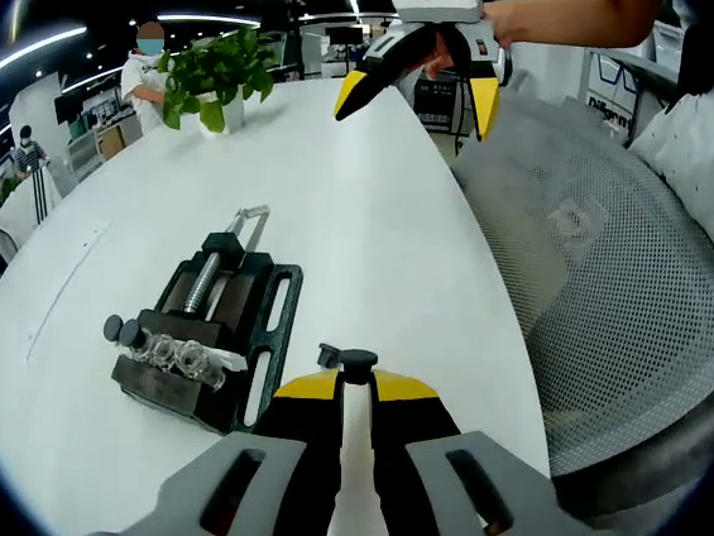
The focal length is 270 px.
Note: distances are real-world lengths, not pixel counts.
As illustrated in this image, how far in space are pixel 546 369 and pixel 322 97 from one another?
1.058 metres

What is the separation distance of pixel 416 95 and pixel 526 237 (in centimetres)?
285.6

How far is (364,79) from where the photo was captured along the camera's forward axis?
0.181m

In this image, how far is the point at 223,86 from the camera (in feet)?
1.584

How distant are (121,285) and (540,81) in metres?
2.915

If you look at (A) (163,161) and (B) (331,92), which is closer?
(A) (163,161)

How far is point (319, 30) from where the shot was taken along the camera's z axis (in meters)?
4.075

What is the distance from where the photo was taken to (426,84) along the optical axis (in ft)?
7.484

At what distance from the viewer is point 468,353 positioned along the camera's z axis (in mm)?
182

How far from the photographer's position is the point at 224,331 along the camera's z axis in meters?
0.151

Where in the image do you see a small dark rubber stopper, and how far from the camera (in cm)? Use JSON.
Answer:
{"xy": [359, 360], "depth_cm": 11.8}

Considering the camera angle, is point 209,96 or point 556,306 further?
point 209,96

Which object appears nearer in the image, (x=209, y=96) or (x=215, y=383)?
(x=215, y=383)

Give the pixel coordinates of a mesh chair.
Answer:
(593, 267)

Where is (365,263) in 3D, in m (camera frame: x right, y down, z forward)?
(0.008, -0.004, 0.248)

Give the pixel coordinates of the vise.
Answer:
[221, 322]

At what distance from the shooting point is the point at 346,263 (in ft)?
0.816

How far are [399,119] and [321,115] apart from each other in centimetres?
21.8

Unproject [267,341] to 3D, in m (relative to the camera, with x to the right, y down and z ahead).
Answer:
(-0.066, 0.055, 0.184)

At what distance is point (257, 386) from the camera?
16.4cm
